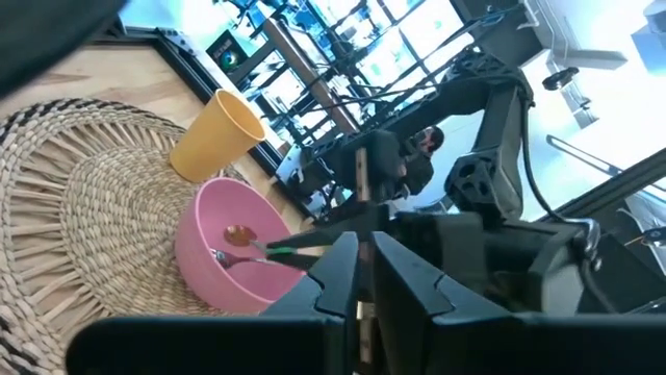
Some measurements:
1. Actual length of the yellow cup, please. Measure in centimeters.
12.8
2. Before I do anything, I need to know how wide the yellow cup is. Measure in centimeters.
6.9
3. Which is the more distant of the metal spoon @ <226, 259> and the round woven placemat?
metal spoon
